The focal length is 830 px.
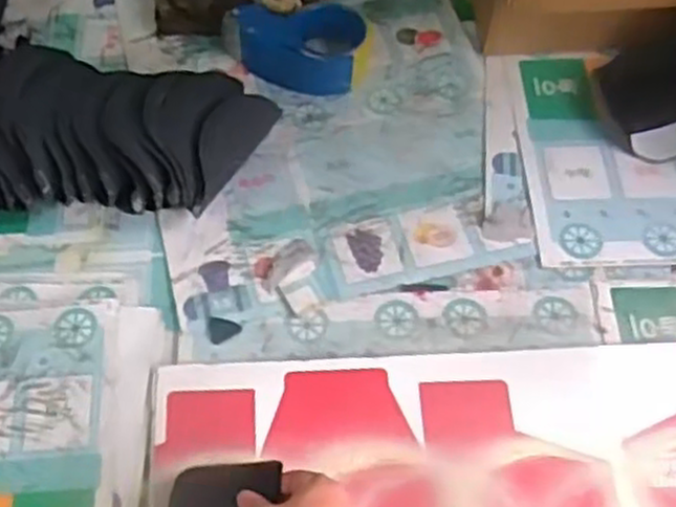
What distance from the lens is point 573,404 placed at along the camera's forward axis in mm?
767

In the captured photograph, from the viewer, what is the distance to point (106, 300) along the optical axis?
0.795 metres

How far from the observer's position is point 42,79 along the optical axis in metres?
0.829

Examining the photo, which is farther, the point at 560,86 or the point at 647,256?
the point at 560,86

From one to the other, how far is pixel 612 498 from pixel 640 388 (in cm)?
11.2

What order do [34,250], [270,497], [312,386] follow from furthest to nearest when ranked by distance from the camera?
[34,250] → [312,386] → [270,497]

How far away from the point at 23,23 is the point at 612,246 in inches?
29.14

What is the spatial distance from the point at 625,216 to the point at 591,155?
0.080 m

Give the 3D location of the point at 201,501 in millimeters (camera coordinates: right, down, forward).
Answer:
(-111, 201, 664)

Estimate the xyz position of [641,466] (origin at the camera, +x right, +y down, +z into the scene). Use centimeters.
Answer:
(26.1, 18.4, 73.7)

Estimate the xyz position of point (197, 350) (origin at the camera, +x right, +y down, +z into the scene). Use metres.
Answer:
(-0.134, 0.092, 0.777)

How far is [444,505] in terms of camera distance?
69.1cm

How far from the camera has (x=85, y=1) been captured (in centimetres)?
104.0

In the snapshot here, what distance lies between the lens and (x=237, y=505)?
0.645 metres

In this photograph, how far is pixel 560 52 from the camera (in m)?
0.985

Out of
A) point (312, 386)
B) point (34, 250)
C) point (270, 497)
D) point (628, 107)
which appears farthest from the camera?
point (628, 107)

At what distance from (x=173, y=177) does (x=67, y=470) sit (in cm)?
29.1

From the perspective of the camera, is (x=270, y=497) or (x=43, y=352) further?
(x=43, y=352)

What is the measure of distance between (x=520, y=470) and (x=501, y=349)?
0.121m

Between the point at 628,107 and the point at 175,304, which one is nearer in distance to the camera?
the point at 175,304

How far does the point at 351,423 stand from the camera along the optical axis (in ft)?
2.429

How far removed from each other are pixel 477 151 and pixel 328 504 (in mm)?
463

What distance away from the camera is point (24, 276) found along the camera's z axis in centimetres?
81.5
